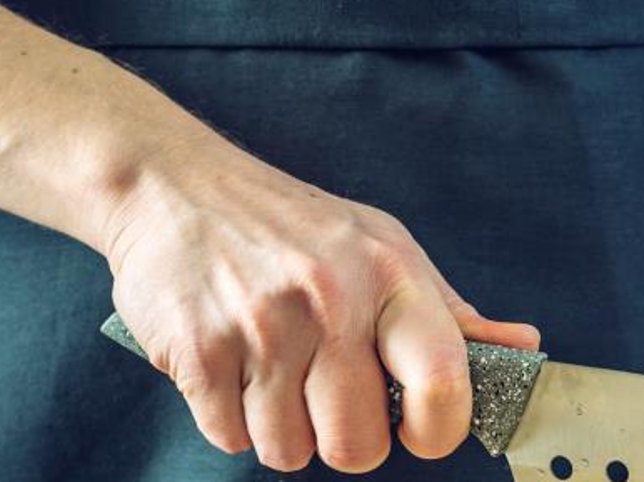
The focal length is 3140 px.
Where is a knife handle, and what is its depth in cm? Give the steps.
Position in the image: (488, 382)
Endpoints: (102, 331), (528, 397)
Span in the image = sqrt((528 - 102)**2 + (397 - 331)**2) = 431 px
Actual span ~ 13.5 cm
Depth = focal length * actual span / span in the image = 3140 * 13.5 / 431 = 98.4 cm
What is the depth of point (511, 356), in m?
0.971
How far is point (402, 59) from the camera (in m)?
1.120
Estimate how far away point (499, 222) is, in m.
1.130
